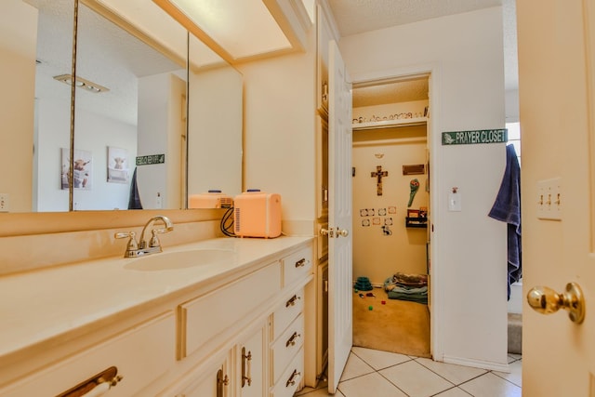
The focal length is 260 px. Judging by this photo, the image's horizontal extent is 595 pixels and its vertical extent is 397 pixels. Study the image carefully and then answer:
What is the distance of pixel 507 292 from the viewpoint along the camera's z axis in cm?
181

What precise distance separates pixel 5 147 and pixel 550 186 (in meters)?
1.57

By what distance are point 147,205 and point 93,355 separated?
0.93m

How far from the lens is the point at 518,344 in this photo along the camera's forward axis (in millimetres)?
1949

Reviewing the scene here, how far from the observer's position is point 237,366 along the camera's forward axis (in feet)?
2.99

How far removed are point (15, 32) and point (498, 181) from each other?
2.53 metres

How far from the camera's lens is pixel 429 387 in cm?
164

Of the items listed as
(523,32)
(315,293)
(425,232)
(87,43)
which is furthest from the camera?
(425,232)

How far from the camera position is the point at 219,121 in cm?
173

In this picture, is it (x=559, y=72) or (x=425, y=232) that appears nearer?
(x=559, y=72)

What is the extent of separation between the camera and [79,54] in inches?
39.0

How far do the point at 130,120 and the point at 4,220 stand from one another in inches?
23.7

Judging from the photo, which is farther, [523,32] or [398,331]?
[398,331]

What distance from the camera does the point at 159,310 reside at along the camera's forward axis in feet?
1.91

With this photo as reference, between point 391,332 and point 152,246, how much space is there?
7.00 feet

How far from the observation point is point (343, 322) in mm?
1779

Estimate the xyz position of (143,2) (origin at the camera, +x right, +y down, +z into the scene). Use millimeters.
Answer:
(-739, -942, 1263)

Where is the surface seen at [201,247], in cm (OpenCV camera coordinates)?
(-46, 23, 125)

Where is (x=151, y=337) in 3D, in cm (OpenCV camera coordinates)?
(-31, 30, 56)

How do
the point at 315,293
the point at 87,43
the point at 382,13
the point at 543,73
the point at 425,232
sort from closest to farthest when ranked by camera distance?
the point at 543,73
the point at 87,43
the point at 315,293
the point at 382,13
the point at 425,232

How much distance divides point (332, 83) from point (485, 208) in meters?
1.39

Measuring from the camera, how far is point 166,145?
1408 millimetres

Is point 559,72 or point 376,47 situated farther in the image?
point 376,47
